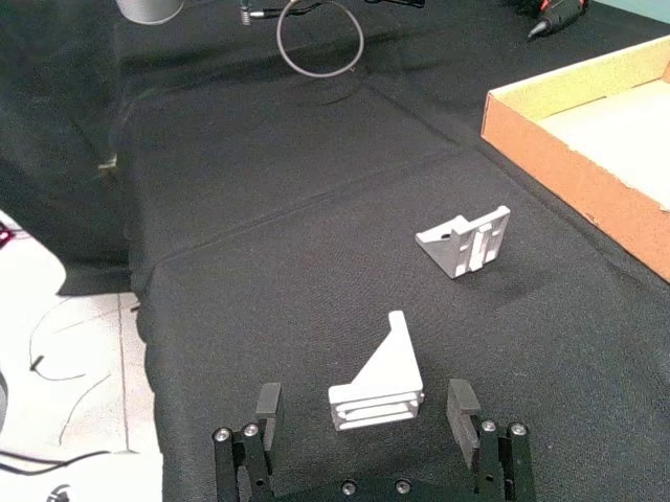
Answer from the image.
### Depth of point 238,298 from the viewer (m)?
roughly 0.256 meters

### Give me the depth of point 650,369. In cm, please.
roughly 20.2 centimeters

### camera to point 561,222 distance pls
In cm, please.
roughly 27.3 centimeters

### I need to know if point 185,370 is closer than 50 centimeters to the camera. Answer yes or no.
yes

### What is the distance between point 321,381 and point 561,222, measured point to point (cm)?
roughly 18.9 centimeters

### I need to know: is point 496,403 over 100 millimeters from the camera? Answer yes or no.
yes

